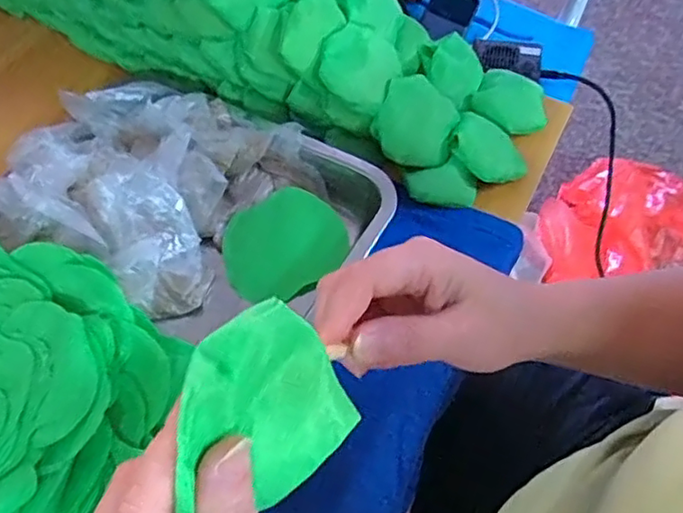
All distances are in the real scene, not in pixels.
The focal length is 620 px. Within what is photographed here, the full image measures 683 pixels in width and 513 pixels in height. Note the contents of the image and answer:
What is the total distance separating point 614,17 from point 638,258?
114.4cm

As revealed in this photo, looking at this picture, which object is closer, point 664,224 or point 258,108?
point 258,108

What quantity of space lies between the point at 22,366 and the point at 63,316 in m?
0.04

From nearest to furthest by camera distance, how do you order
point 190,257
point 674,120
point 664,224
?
point 190,257, point 664,224, point 674,120

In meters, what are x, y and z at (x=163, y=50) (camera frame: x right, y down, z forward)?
(-0.154, -0.178, 0.543)

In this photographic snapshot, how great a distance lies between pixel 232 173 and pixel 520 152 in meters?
0.25

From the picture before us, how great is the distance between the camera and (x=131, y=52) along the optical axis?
56.1 centimetres

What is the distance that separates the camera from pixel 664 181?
1.16 m

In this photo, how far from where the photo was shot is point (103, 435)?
1.213 ft

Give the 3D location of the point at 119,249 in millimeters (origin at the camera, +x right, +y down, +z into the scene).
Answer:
(-147, -5, 421)

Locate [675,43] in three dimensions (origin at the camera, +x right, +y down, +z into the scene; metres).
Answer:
(0.994, -0.634, 1.787)

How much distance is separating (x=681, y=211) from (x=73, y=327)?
1079 mm

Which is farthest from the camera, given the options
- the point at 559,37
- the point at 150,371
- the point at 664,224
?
the point at 664,224

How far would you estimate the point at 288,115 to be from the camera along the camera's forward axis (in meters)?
0.52

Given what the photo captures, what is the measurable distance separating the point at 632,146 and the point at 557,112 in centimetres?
94.2

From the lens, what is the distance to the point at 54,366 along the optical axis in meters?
0.38

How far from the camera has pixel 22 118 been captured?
76.3cm

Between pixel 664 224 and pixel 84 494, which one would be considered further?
pixel 664 224

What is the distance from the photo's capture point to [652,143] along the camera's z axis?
1.41m

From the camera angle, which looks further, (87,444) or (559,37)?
(559,37)

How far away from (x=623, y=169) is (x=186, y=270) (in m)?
0.88

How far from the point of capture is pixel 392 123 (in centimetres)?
49.3

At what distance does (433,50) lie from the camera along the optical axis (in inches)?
21.15
